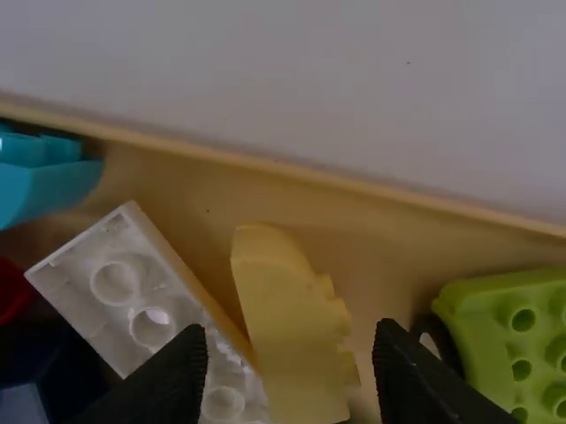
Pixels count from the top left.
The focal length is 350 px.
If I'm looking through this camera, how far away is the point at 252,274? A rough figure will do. It's 3 inches away.
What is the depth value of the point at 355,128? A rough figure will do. Roughly 4 inches from the viewpoint.
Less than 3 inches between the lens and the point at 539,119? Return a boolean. false
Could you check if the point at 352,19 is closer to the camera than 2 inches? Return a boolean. false
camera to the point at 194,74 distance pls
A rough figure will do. Roughly 4 inches from the viewpoint.
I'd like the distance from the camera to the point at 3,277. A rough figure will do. It's roughly 4 inches from the lens.
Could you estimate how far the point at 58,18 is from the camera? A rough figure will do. I'd estimate 4 inches.
